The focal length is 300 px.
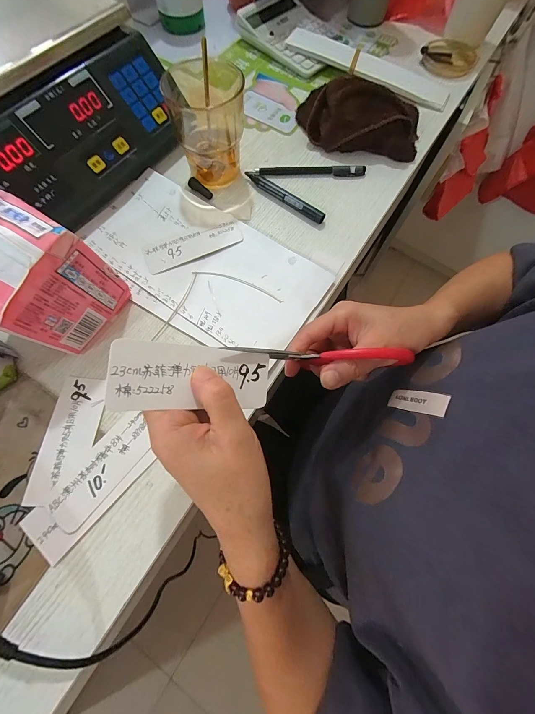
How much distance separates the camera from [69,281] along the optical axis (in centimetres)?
24.2

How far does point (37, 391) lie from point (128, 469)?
0.393ft

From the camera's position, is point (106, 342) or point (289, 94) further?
point (289, 94)

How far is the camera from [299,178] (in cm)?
37.9

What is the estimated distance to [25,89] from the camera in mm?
264

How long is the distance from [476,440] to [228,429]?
15.9 cm

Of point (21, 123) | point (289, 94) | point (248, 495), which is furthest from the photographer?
point (289, 94)

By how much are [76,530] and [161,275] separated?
0.245 metres

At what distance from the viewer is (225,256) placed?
0.336 meters

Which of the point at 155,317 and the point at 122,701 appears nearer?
the point at 155,317

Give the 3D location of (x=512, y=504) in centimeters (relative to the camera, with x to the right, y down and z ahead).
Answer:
(12.8, 7.5, 17.1)

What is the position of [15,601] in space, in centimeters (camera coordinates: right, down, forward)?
(-19.3, 18.3, 24.3)

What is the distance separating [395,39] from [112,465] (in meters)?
0.767

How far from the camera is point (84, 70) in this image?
0.939 ft

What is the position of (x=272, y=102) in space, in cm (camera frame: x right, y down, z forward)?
(0.6, -38.1, 41.8)

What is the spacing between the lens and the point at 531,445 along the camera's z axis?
18.0 centimetres

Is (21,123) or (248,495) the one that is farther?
(21,123)

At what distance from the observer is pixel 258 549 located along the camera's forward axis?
0.191m

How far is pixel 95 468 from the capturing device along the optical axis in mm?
270

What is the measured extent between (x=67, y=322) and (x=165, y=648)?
1052 mm

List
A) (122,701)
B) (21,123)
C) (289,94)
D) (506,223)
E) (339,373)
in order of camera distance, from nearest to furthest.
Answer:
1. (339,373)
2. (21,123)
3. (289,94)
4. (122,701)
5. (506,223)

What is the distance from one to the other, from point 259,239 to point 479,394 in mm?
259

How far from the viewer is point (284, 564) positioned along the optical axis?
0.211 meters
